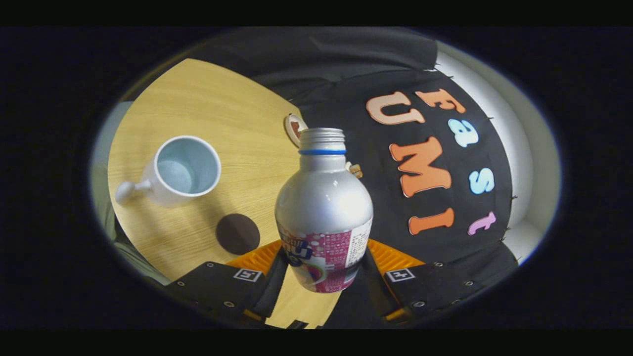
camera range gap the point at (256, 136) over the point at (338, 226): 301mm
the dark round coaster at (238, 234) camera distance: 233mm
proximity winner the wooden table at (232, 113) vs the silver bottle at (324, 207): the silver bottle
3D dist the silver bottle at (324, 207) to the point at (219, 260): 211mm
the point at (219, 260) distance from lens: 169mm
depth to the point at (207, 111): 231mm
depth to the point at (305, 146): 97mm
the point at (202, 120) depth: 217mm
